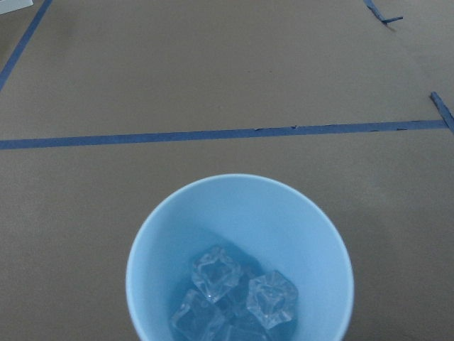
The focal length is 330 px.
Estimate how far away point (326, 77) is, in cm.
31.5
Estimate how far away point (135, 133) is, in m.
0.27
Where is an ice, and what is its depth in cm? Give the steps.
Location: (273, 295)
Edge pixels: (248, 308), (296, 289)
Size in the image = √((296 - 248)² + (308 - 289)²) = 52 px
True size ≈ 2.5 cm
Depth = focal length × true size / size in the image = 330 × 2.5 / 52 = 15.9 cm
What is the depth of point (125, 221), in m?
0.22
